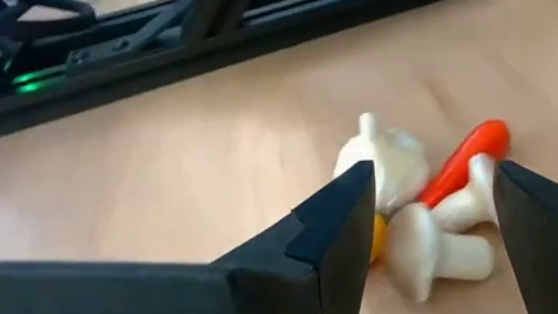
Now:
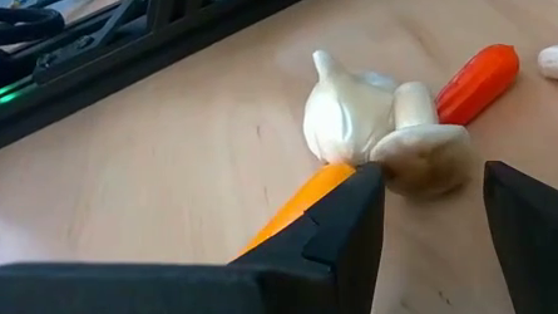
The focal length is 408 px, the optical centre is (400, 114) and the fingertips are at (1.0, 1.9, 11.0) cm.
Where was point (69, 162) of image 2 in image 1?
[91, 160]
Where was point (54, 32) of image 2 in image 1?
[85, 26]
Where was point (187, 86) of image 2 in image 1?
[212, 100]
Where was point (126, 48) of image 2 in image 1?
[158, 56]
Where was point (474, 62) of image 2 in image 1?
[475, 134]
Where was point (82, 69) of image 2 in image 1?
[113, 70]
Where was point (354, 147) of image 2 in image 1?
[381, 200]
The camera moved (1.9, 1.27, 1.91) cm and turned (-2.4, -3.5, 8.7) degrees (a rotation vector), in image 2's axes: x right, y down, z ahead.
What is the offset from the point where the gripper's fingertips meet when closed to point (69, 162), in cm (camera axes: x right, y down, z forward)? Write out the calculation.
In image 1: (91, 160)
Lens distortion: small
With the camera's turn undone = (91, 160) rotated by (2.4, 3.5, -8.7) degrees = (139, 183)
Shift in x = 139 - 69 = 70 px
Pixels from centre = 139 - 400 = -261 px
Depth = (focal length × move right - pixels from centre × move ahead) / shift = (408 × 1.9 - (-261) × 1.91) / 70 = (775.2 - (-498.51)) / 70 = 1273.71 / 70 = 18.2 cm
Right of the camera ≈ -15.0 cm
Down from the camera ≈ 2.2 cm
From the fingertips = (right, down, depth) - fingertips = (-15.0, 2.2, 18.2) - (1.0, 1.9, 11.0) = (-16.0, 0.3, 7.2) cm
Between the fingers? no
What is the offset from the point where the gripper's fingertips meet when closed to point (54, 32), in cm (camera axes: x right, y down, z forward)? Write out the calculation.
In image 1: (85, 26)
Lens distortion: small
With the camera's turn undone = (85, 26) rotated by (2.4, 3.5, -8.7) degrees = (110, 58)
Shift in x = 110 - 54 = 56 px
Pixels from centre = 110 - 400 = -290 px
Depth = (focal length × move right - pixels from centre × move ahead) / shift = (408 × 1.9 - (-290) × 1.91) / 56 = (775.2 - (-553.9)) / 56 = 1329.1 / 56 = 23.7 cm
Right of the camera ≈ -20.4 cm
Down from the camera ≈ -4.9 cm
From the fingertips = (right, down, depth) - fingertips = (-20.4, -4.9, 23.7) - (1.0, 1.9, 11.0) = (-21.4, -6.8, 12.7) cm
Between the fingers? no
